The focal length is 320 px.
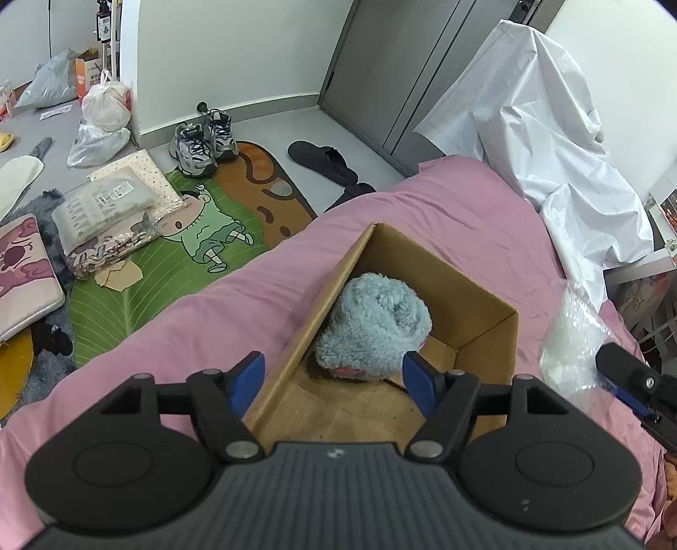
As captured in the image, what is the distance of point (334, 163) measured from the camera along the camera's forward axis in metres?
1.112

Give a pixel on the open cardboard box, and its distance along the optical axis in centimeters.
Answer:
[482, 296], 25.2 centimeters

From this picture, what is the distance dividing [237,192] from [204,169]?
13.7 cm

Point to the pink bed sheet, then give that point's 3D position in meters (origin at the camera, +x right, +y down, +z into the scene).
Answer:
[444,220], at (0.161, -0.090, 0.435)

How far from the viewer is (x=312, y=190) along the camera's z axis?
1.070m

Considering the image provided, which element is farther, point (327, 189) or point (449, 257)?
point (327, 189)

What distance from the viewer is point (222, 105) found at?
107.9 cm

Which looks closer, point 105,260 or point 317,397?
point 317,397

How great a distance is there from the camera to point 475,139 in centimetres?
62.9

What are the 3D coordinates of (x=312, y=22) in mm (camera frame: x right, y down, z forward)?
(-94, -1083, 980)

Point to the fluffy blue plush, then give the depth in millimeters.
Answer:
(376,321), 229 millimeters

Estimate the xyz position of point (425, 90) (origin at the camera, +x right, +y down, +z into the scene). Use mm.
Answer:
(362, -762, 1046)

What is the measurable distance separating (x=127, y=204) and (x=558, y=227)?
1.066 m

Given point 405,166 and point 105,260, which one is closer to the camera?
point 105,260

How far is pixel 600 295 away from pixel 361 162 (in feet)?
3.502

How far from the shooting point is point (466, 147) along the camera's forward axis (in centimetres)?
66.4

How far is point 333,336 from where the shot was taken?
0.749 ft

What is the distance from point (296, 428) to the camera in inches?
9.16

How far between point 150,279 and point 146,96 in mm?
659

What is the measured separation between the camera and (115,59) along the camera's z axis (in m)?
0.738
